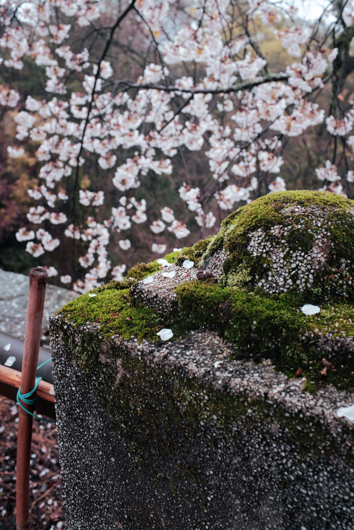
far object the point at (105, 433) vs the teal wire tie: teal wire tie
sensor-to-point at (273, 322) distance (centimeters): 34.0
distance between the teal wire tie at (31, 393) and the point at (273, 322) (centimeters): 34.0
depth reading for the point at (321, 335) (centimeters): 32.5
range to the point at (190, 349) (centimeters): 35.5
